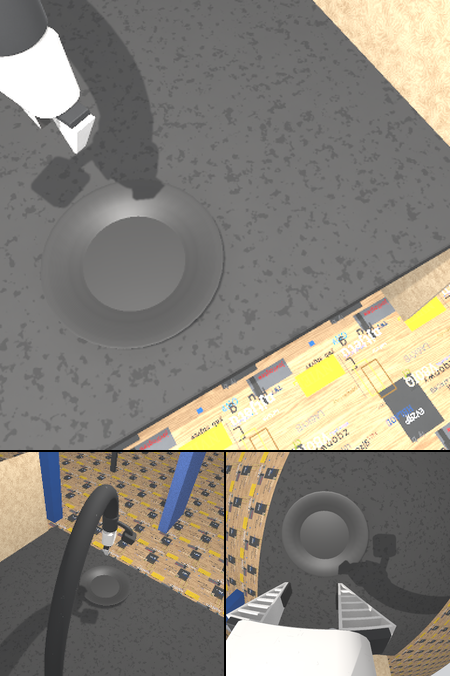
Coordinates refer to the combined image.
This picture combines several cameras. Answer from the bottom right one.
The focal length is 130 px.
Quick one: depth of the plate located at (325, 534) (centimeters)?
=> It's 30.9 centimeters away.
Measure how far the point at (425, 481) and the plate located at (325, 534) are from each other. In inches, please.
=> Approximately 12.0 inches.
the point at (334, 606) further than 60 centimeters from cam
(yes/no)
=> No
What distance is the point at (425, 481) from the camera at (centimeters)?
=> Around 23.8 centimeters.
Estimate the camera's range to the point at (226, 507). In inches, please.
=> Roughly 33.5 inches from the viewpoint.
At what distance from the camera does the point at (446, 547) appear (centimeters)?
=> Estimated at 30.2 centimeters.
